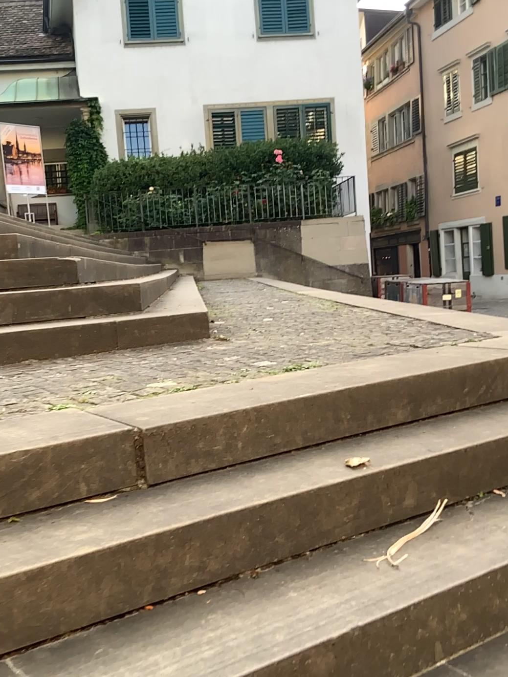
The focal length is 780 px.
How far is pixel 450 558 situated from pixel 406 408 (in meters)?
0.75

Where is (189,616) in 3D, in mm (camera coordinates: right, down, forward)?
(-124, 537, 1506)

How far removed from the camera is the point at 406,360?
2587 millimetres

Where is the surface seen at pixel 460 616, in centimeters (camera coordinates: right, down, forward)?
(42, 57, 164)

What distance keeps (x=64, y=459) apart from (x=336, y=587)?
67 cm

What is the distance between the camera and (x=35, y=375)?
2.69 meters

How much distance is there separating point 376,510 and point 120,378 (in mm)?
988

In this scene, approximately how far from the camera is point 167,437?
76.0 inches

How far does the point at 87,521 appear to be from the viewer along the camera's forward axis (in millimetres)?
1633

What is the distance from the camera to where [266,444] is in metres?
2.11

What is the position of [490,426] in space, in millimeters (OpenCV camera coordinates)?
(692, 259, 2336)

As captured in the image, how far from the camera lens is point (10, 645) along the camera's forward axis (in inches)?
55.3

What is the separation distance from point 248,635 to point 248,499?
35 centimetres

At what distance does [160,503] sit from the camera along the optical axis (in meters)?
1.74

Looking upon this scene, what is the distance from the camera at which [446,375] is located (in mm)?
2538

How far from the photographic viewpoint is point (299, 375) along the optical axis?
239 cm
